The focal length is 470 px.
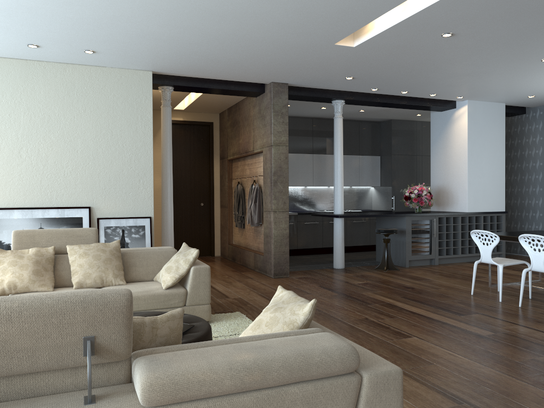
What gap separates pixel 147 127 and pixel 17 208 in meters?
1.94

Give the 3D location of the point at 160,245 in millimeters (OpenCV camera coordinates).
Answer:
(-2242, 825, 9445)

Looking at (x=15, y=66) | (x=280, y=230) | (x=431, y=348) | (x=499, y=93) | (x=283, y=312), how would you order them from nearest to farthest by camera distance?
1. (x=283, y=312)
2. (x=431, y=348)
3. (x=15, y=66)
4. (x=280, y=230)
5. (x=499, y=93)

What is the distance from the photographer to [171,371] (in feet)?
5.04

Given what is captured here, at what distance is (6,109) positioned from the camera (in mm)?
5837

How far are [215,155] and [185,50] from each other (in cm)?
433

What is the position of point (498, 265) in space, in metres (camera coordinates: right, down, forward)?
(2.68, 0.73, 5.59)

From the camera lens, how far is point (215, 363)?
1595 millimetres

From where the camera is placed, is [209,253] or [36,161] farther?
[209,253]

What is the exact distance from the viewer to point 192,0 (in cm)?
418

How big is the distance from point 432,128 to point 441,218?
6.53ft

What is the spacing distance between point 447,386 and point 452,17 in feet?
11.3

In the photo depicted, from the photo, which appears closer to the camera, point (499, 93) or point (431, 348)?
point (431, 348)

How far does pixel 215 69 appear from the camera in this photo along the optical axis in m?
6.46

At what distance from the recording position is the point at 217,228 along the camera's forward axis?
9890mm

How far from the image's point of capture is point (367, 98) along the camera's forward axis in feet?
26.7

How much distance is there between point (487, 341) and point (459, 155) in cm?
549

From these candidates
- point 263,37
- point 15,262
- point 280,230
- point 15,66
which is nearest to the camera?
point 15,262

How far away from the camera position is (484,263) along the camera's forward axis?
8.59 metres

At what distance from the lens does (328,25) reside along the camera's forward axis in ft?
15.8

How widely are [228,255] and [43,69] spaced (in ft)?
15.9

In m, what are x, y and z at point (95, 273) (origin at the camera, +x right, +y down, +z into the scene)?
(-1.70, 0.67, 4.54)

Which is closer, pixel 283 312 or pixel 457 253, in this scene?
pixel 283 312
